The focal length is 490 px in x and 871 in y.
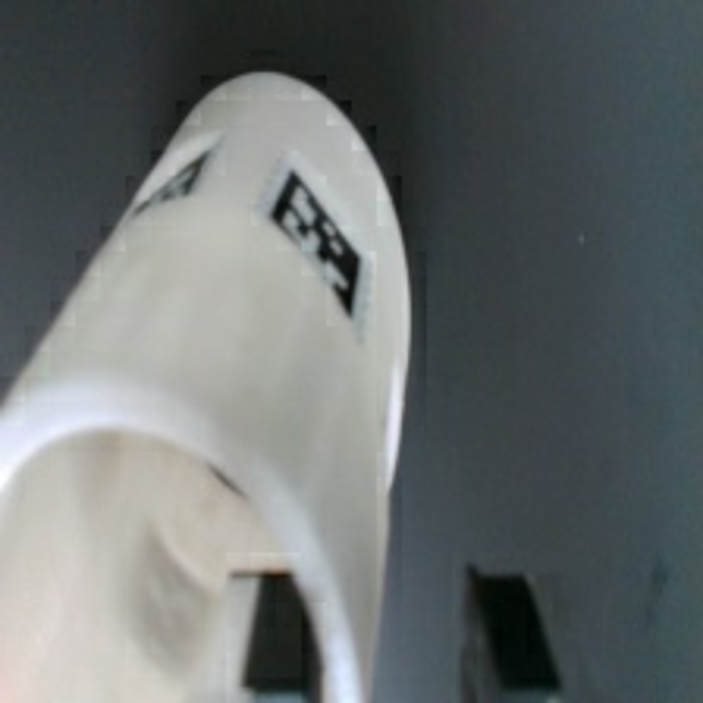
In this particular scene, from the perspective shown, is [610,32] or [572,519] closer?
[610,32]

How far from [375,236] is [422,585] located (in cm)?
8.5

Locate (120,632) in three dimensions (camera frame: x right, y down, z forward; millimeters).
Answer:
(-58, 40, 124)

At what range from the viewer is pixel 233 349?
0.281 feet

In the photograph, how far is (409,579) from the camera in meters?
0.18

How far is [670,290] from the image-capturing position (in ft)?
0.52

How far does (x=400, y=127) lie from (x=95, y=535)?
10.6 centimetres

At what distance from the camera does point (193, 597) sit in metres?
0.14

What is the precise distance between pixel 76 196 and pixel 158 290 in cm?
9.5

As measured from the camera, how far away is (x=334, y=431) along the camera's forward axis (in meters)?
0.09

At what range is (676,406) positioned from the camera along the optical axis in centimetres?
16.7

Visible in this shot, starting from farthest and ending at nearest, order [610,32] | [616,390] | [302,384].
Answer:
[616,390]
[610,32]
[302,384]

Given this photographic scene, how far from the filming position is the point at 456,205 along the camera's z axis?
0.16 meters

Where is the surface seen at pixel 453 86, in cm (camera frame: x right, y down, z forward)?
(2.9, -4.4, 15.1)

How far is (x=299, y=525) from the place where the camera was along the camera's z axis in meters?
0.08

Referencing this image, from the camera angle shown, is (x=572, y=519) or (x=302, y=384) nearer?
(x=302, y=384)

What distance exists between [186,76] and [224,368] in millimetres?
91

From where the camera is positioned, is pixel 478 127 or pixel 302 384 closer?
pixel 302 384

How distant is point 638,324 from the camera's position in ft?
0.53

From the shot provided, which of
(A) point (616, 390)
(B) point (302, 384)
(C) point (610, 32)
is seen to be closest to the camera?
(B) point (302, 384)

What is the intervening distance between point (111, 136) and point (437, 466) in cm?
12.4

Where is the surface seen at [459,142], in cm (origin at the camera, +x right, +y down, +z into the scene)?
(3.2, -3.5, 15.4)

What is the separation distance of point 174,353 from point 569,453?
139mm
